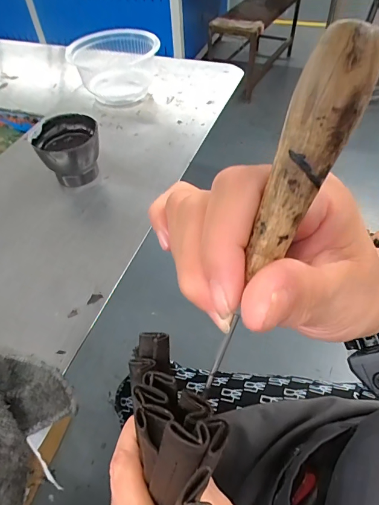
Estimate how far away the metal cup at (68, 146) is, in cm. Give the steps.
Opposite edges: (67, 113), (67, 187)
Physical size ≈ 7.6 cm
Size in the image = 187 - 113 = 74 px
Focal length ≈ 360 px
Depth = focal length × physical size / size in the image = 360 × 7.6 / 74 = 37.0 cm
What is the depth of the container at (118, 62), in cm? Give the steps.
Opposite edges: (65, 48), (159, 48)
Physical size ≈ 12.8 cm
Size in the image = 159 - 65 = 94 px
Depth = focal length × physical size / size in the image = 360 × 12.8 / 94 = 49.0 cm
